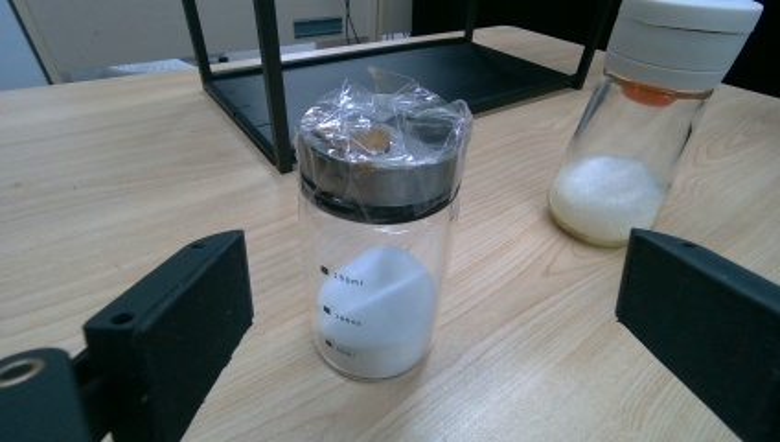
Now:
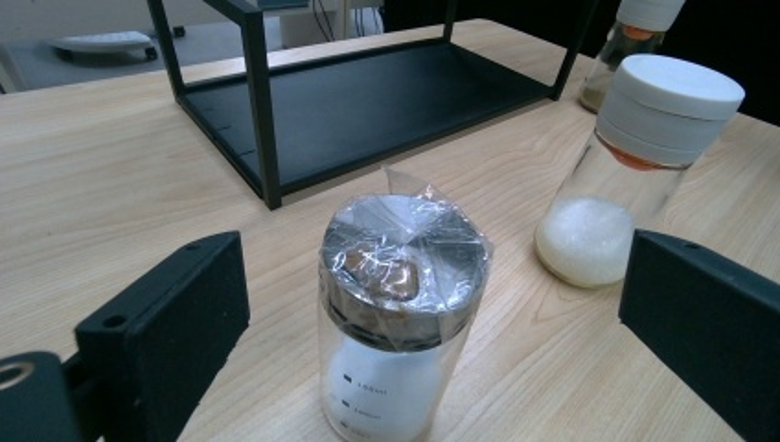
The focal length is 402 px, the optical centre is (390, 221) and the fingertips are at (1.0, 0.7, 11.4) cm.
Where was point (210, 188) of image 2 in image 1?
[226, 156]
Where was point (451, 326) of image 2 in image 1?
[426, 198]
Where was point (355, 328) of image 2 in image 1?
[325, 195]
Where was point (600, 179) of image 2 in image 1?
[615, 127]
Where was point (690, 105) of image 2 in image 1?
[699, 17]
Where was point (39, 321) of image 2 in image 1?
[53, 255]
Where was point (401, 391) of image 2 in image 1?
[381, 281]
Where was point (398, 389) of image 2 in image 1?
[377, 278]
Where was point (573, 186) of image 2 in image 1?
[587, 140]
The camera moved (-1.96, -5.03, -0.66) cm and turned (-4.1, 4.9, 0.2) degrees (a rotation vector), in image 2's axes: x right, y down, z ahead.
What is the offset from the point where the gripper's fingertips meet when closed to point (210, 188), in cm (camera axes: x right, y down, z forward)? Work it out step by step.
Same point in image 1: (226, 156)
Lens distortion: small
With the camera's turn undone = (226, 156) rotated by (4.1, -4.9, -0.2) degrees = (181, 123)
Disparity in y = 123 - 188 = -65 px
Pixels from centre = 123 - 221 = -98 px
Depth = (focal length · move down - pixels from centre · move ahead) / disparity = (402 · (-5.03) - (-98) · (-0.66)) / (-65) = (-2022.06 - 64.68) / (-65) = -2086.74 / (-65) = 32.1 cm
Right of the camera = (x - centre x) · depth / focal length = (210 - 390) · 32.1 / 402 = -14.4 cm
Down from the camera = (y - centre y) · depth / focal length = (188 - 221) · 32.1 / 402 = -2.6 cm
From the fingertips = (right, down, depth) - fingertips = (-14.4, -2.6, 32.1) - (1.0, 0.7, 11.4) = (-15.4, -3.3, 20.7) cm
If I closed now, would that point be between the fingertips? no
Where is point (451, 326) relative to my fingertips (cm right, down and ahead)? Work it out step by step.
Same point in image 1: (426, 198)
Lens distortion: small
With the camera's turn undone = (426, 198) rotated by (4.1, -4.9, -0.2) degrees = (392, 169)
Disparity in y = 169 - 326 = -157 px
Pixels from centre = 169 - 221 = -52 px
Depth = (focal length · move down - pixels from centre · move ahead) / disparity = (402 · (-5.03) - (-52) · (-0.66)) / (-157) = (-2022.06 - 34.32) / (-157) = -2056.38 / (-157) = 13.1 cm
Right of the camera = (x - centre x) · depth / focal length = (451 - 390) · 13.1 / 402 = 2.0 cm
Down from the camera = (y - centre y) · depth / focal length = (326 - 221) · 13.1 / 402 = 3.4 cm
From the fingertips = (right, down, depth) - fingertips = (2.0, 3.4, 13.1) - (1.0, 0.7, 11.4) = (1.0, 2.7, 1.7) cm
If I closed now, would that point be between the fingertips? no
